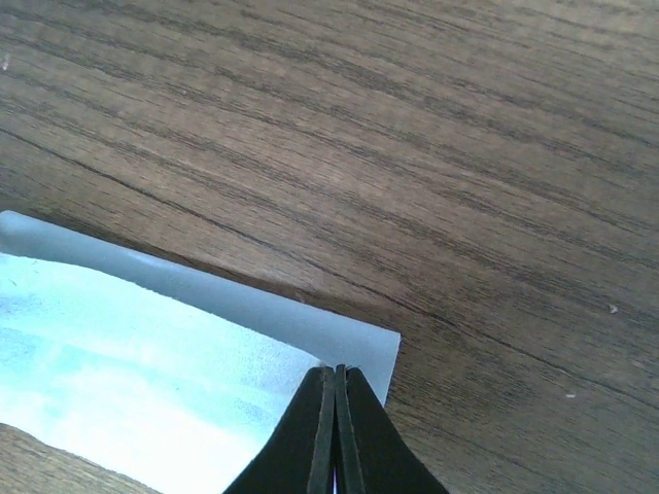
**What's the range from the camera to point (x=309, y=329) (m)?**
I'd estimate 0.122 m.

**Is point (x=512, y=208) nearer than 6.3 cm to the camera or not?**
Nope

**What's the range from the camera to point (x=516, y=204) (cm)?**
I'd say 11.9 cm.

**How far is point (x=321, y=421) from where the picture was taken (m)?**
The depth is 0.070 m.

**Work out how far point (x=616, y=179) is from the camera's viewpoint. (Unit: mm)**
About 116 mm from the camera.

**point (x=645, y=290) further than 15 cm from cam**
Nope

